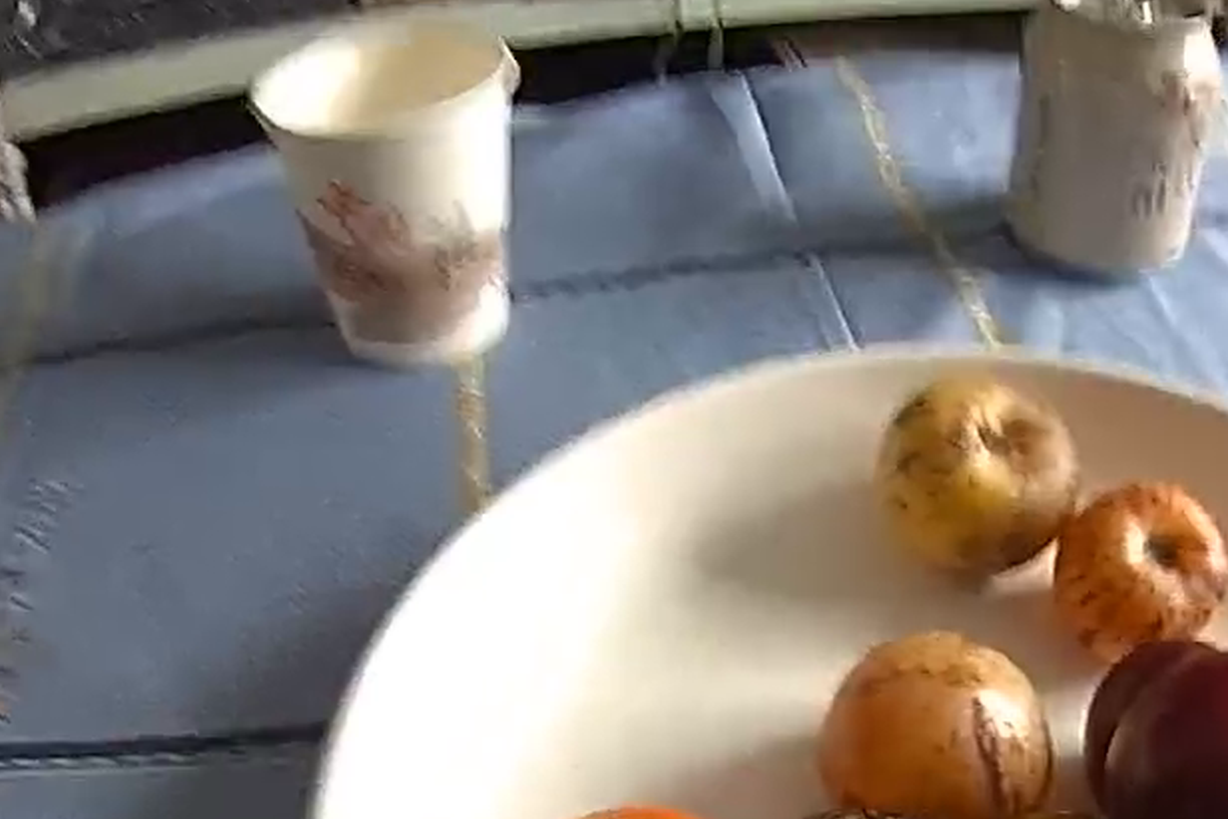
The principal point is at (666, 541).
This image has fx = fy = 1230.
Give three numbers, x, y, z, in centimeters: the position of the paper cup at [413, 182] relative to the camera, with axes x right, y down, z forward.
=> (-6.5, -9.0, 31.3)
